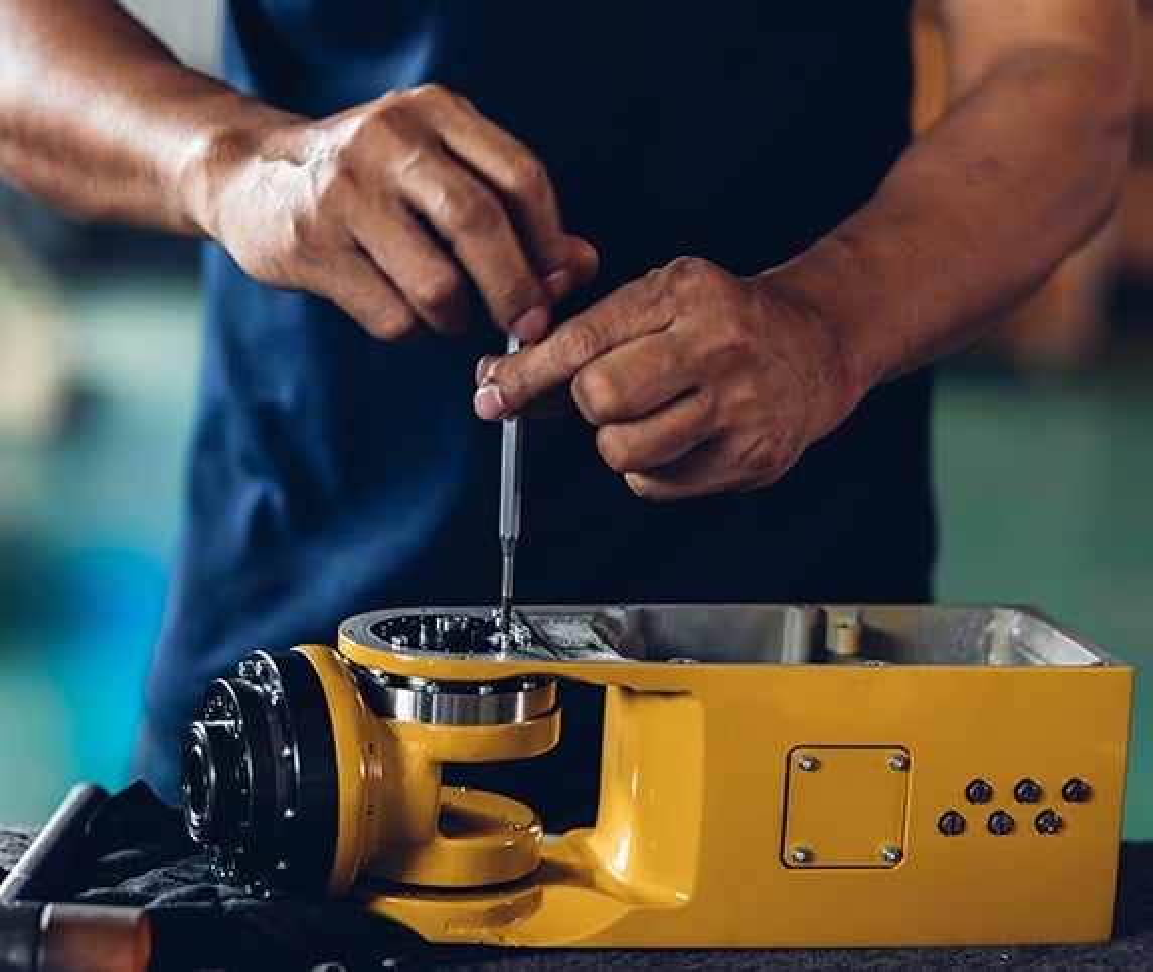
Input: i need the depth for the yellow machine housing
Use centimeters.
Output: It's 109.9 centimetres away.
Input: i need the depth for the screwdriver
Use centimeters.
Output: It's 114.0 centimetres away.
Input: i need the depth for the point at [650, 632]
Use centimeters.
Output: It's 116.9 centimetres away.
